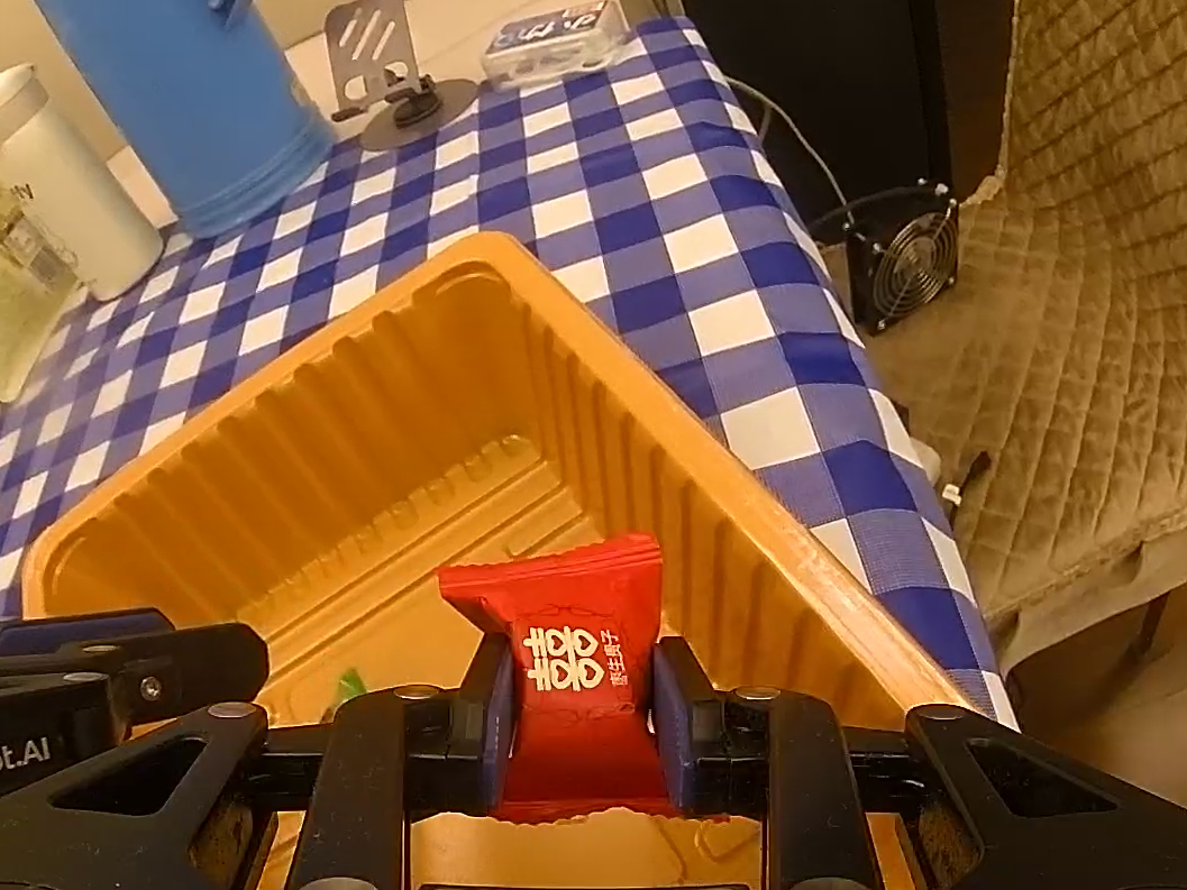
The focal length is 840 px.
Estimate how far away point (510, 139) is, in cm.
46.8
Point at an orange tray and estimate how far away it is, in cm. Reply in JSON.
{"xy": [463, 415], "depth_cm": 30.5}
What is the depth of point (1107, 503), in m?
0.55
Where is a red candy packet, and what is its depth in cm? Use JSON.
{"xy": [575, 613], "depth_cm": 13.4}
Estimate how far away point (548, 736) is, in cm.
12.5
